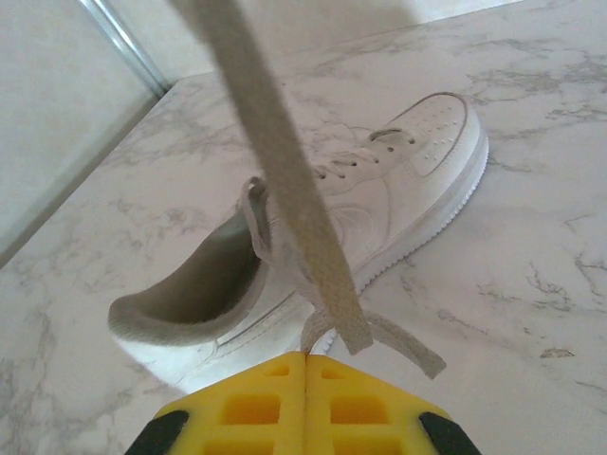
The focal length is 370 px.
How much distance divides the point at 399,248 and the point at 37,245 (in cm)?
55.1

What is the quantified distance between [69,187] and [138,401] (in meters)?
0.55

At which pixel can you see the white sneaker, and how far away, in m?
[379,203], 0.224 m

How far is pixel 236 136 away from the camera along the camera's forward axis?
19.50 inches

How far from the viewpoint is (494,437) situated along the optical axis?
18.0 cm

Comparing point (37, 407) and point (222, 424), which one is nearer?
point (222, 424)

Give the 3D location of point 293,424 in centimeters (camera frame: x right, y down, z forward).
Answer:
(-0.2, 3.2, 6.1)

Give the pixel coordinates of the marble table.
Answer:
(531,285)

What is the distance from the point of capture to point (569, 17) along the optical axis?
35.3 cm

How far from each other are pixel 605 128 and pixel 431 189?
0.14m

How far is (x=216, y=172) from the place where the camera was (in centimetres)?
45.7

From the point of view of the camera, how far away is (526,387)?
18.7 centimetres

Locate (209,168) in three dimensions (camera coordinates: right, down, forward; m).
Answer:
(-0.120, -0.079, 0.474)

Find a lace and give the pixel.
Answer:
(327,327)

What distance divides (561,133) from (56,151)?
2.472ft

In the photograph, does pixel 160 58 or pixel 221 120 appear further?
pixel 160 58

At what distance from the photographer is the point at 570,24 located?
34.7 cm

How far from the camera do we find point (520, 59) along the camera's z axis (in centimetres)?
34.7

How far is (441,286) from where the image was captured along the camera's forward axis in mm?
240

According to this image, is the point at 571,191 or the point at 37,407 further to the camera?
the point at 37,407
